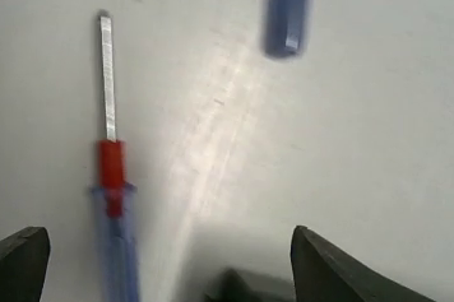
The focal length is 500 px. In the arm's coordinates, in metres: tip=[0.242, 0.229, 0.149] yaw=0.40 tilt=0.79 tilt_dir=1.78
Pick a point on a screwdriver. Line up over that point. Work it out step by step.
Screwdriver: at (114, 194)
Spot straight below the gripper: (133, 188)
Offset right in the image ≈ -0.011 m
Offset up in the image ≈ -0.002 m
Image right, in the arm's axes = (cos(yaw), sin(yaw)) = (cos(0.40), sin(0.40)) = (0.921, 0.389)
Image up, in the arm's axes = (-sin(yaw), cos(yaw)) = (-0.389, 0.921)
Move = offset right × image right + offset up × image up = -0.011 × (0.921, 0.389) + (-0.002) × (-0.389, 0.921) = (-0.009, -0.006) m
New position = tip + move = (0.242, 0.229) + (-0.009, -0.006) = (0.233, 0.223) m
Length of the move = √((-0.009)² + (-0.006)²) = 0.011 m
Lined up already (within 0.02 m)? 0.011 < 0.02, so yes
